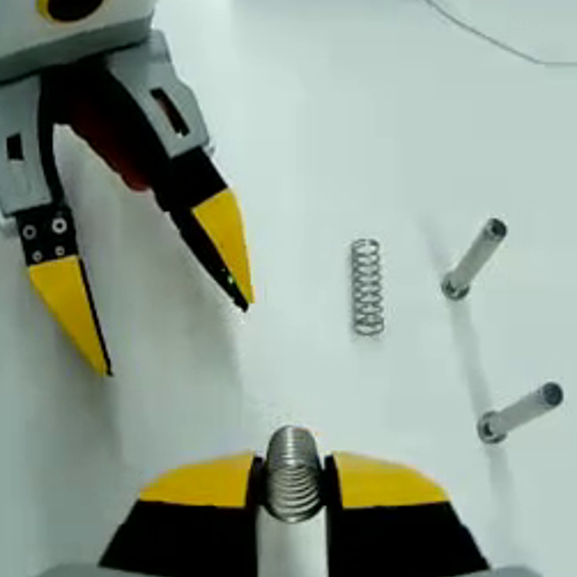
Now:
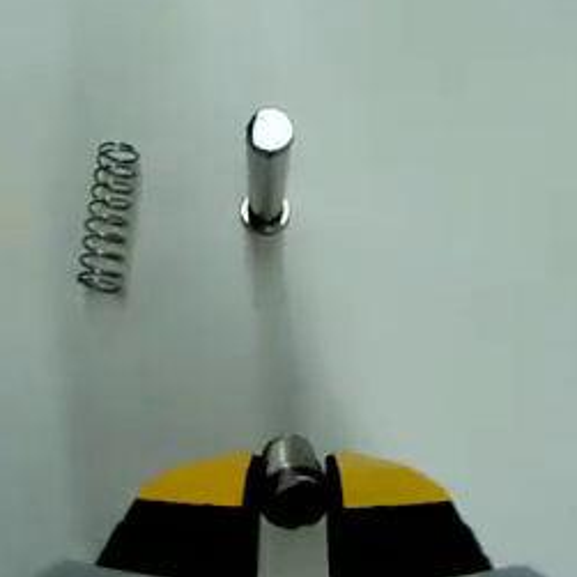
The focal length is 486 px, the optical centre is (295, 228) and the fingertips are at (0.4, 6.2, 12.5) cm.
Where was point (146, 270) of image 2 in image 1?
[393, 322]
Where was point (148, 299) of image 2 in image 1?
[394, 343]
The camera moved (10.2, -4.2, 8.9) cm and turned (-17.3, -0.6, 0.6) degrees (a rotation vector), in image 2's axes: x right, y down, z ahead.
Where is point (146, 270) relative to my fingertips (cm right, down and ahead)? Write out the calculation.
In image 1: (393, 322)
Lens distortion: small
Without the rotation = (393, 322) rotated by (17.3, 0.6, -0.6) degrees = (397, 173)
Disparity in x = 397 − 146 = 251 px
Pixels from centre = 397 − 295 = 102 px
Depth = (focal length × move right − pixels from centre × move ahead) ÷ disparity = (486 × 10.2 − 102 × 8.9) ÷ 251 = (4957.2 − 907.8) ÷ 251 = 4049.4 ÷ 251 = 16.1 cm
Right of the camera ≈ -5.1 cm
Down from the camera ≈ 1.4 cm
Offset = (right, down, depth) − fingertips = (-5.1, 1.4, 16.1) − (0.4, 6.2, 12.5) = (-5.5, -4.8, 3.6) cm
Is that point where the fingertips would close? no
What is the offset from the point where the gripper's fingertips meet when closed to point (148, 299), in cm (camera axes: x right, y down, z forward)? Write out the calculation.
In image 1: (394, 343)
Lens distortion: small
Without the rotation = (394, 343) rotated by (17.3, 0.6, -0.6) degrees = (397, 193)
Disparity in x = 397 − 148 = 249 px
Pixels from centre = 397 − 295 = 102 px
Depth = (focal length × move right − pixels from centre × move ahead) ÷ disparity = (486 × 10.2 − 102 × 8.9) ÷ 249 = (4957.2 − 907.8) ÷ 249 = 4049.4 ÷ 249 = 16.3 cm
Right of the camera ≈ -5.2 cm
Down from the camera ≈ 2.5 cm
Offset = (right, down, depth) − fingertips = (-5.2, 2.5, 16.3) − (0.4, 6.2, 12.5) = (-5.6, -3.7, 3.8) cm
Is that point where the fingertips would close? no
